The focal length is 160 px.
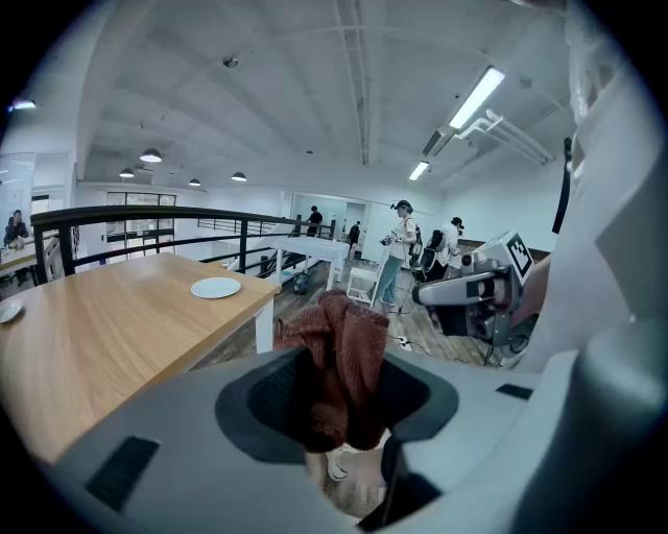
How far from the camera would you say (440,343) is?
57.49 inches

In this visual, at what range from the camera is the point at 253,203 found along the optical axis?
5486mm

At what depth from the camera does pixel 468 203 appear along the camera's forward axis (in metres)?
3.208

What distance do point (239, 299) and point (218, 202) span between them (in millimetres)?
7522

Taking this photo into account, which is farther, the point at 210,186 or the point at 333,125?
the point at 210,186

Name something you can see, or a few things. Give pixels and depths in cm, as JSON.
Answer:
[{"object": "plate", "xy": [216, 288], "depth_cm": 41.8}, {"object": "reddish-brown cloth", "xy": [339, 359], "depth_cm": 8.3}]

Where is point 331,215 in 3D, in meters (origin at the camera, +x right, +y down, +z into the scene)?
(-0.144, -1.964, 5.675)

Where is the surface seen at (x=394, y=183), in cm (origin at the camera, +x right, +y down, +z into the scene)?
(197.9, -287.8, 476.1)

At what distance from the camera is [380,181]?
484.2cm

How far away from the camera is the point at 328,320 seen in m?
0.094

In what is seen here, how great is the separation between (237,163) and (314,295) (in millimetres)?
6515

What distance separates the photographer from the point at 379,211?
5163mm

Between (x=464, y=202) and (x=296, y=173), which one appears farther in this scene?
(x=296, y=173)

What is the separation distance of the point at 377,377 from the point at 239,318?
15.17 inches

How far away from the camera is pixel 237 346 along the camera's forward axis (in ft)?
3.419

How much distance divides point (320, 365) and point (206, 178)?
8545 mm

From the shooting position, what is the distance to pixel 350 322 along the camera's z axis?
85 mm

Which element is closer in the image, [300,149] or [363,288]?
[363,288]
